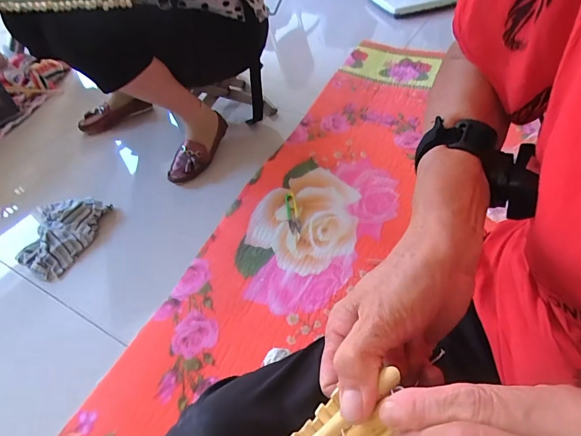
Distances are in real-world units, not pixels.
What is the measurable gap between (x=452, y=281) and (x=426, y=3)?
1.75 meters

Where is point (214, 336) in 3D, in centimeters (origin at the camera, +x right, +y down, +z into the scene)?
(-13.6, 21.1, 66.3)

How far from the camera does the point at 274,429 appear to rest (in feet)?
0.89

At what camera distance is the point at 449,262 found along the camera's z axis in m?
0.22

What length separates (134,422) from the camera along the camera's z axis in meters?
0.58

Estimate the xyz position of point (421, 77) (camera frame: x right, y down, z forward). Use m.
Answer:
(0.411, -0.440, 1.157)

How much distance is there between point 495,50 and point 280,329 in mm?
531

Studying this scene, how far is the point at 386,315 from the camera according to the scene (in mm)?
206

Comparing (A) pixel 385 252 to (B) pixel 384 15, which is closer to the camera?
(A) pixel 385 252

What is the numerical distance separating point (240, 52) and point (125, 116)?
468 millimetres

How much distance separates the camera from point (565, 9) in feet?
0.72

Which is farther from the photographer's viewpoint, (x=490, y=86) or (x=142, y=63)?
(x=142, y=63)

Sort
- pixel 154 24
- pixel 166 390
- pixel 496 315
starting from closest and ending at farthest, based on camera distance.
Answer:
pixel 496 315 → pixel 166 390 → pixel 154 24

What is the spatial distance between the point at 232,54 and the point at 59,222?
55.3 centimetres

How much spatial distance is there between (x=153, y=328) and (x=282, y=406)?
0.46 meters

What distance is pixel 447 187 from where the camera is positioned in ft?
0.84

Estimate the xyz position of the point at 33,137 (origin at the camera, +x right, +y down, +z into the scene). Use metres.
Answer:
(-0.766, -0.239, 1.117)

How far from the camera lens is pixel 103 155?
1233mm

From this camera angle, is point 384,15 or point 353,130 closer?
point 353,130

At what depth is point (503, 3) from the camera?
0.838 feet

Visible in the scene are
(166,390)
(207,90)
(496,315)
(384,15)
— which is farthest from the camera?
(384,15)

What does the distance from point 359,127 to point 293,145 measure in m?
0.19

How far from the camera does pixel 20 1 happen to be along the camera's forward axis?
1.934 feet
